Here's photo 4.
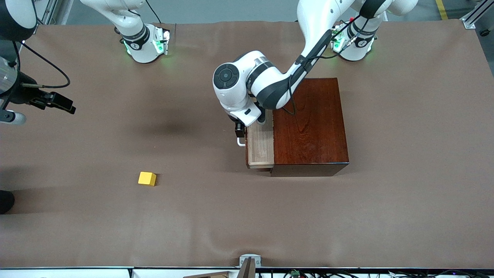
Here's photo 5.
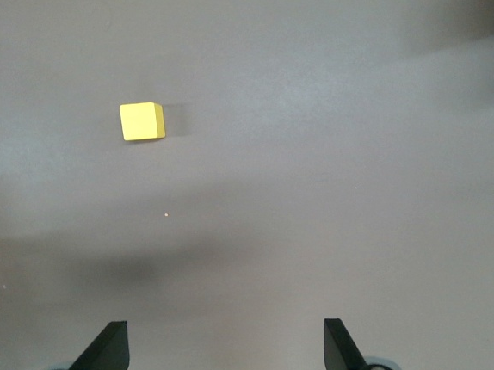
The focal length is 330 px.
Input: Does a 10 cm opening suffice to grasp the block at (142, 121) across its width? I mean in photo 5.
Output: Yes
